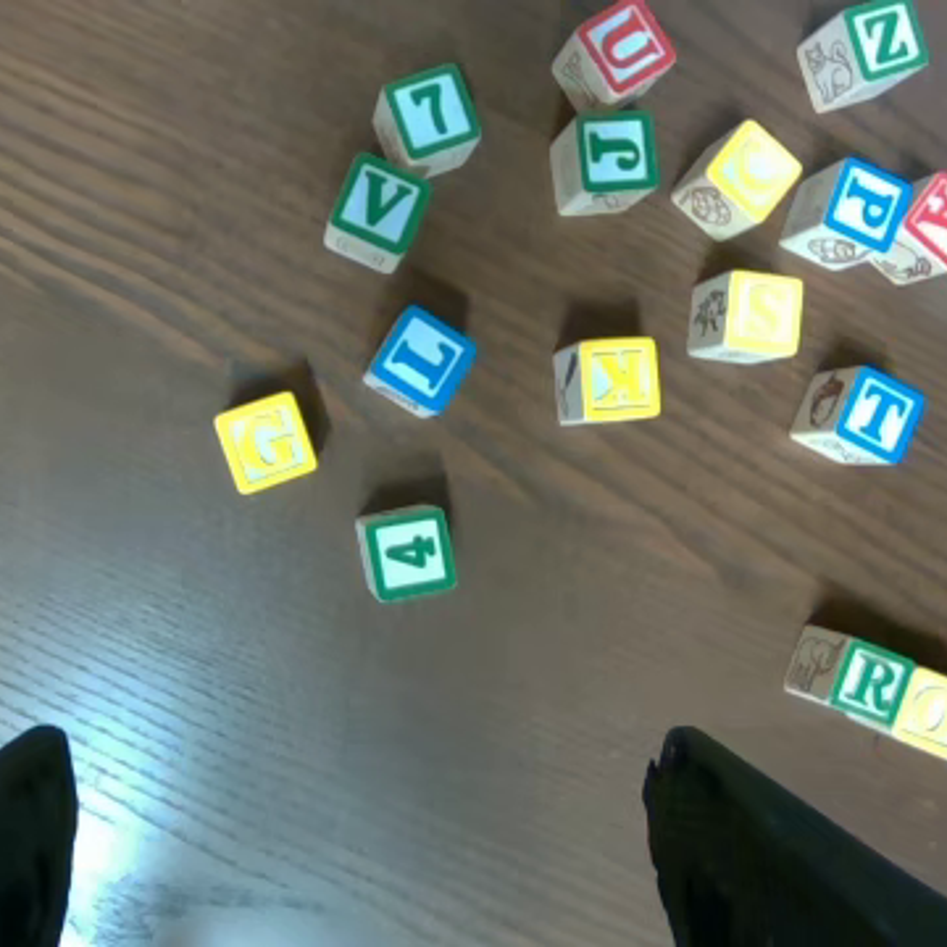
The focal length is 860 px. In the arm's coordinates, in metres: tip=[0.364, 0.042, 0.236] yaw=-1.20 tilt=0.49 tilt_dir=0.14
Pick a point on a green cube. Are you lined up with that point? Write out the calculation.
Green cube: pixel (406, 551)
Going straight down, the gripper lands at: (277, 570)
Offset right in the picture: about 0.046 m
Offset up in the picture: about 0.010 m
Picture right, in the arm's axes = (cos(yaw), sin(yaw)) = (cos(-1.20), sin(-1.20)) = (0.362, -0.932)
Picture up, in the arm's axes = (-sin(yaw), cos(yaw)) = (0.932, 0.362)
Move = offset right * picture right + offset up * picture up = 0.046 * (0.362, -0.932) + 0.010 * (0.932, 0.362) = (0.026, -0.039) m
Target = tip + move = (0.364, 0.042) + (0.026, -0.039) = (0.390, 0.003) m
Distance to move = sqrt(0.026^2 + (-0.039)^2) = 0.047 m
Lined up (within 0.02 m)? 0.047 >= 0.02, so no
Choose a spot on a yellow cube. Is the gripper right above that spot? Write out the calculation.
Yellow cube: pixel (264, 445)
Going straight down, the gripper lands at: (277, 570)
Offset right in the picture: about -0.006 m
Offset up in the picture: about 0.047 m
Picture right, in the arm's axes = (cos(yaw), sin(yaw)) = (cos(-1.20), sin(-1.20)) = (0.362, -0.932)
Picture up, in the arm's axes = (-sin(yaw), cos(yaw)) = (0.932, 0.362)
Move = offset right * picture right + offset up * picture up = -0.006 * (0.362, -0.932) + 0.047 * (0.932, 0.362) = (0.042, 0.023) m
Target = tip + move = (0.364, 0.042) + (0.042, 0.023) = (0.406, 0.065) m
Distance to move = sqrt(0.042^2 + 0.023^2) = 0.048 m
Lined up (within 0.02 m)? 0.048 >= 0.02, so no
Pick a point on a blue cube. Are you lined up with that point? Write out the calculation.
Blue cube: pixel (416, 372)
Going straight down, the gripper lands at: (277, 570)
Offset right in the picture: about 0.049 m
Offset up in the picture: about 0.075 m
Picture right, in the arm's axes = (cos(yaw), sin(yaw)) = (cos(-1.20), sin(-1.20)) = (0.362, -0.932)
Picture up, in the arm's axes = (-sin(yaw), cos(yaw)) = (0.932, 0.362)
Move = offset right * picture right + offset up * picture up = 0.049 * (0.362, -0.932) + 0.075 * (0.932, 0.362) = (0.088, -0.019) m
Target = tip + move = (0.364, 0.042) + (0.088, -0.019) = (0.452, 0.023) m
Distance to move = sqrt(0.088^2 + (-0.019)^2) = 0.090 m
Lined up (within 0.02 m)? 0.090 >= 0.02, so no
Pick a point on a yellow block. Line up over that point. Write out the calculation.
Yellow block: pixel (937, 711)
Going straight down, the gripper lands at: (277, 570)
Offset right in the picture: about 0.260 m
Offset up in the picture: about -0.055 m
Picture right, in the arm's axes = (cos(yaw), sin(yaw)) = (cos(-1.20), sin(-1.20)) = (0.362, -0.932)
Picture up, in the arm's axes = (-sin(yaw), cos(yaw)) = (0.932, 0.362)
Move = offset right * picture right + offset up * picture up = 0.260 * (0.362, -0.932) + (-0.055) * (0.932, 0.362) = (0.043, -0.262) m
Target = tip + move = (0.364, 0.042) + (0.043, -0.262) = (0.407, -0.220) m
Distance to move = sqrt(0.043^2 + (-0.262)^2) = 0.266 m
Lined up already (within 0.02 m)? 0.266 >= 0.02, so no
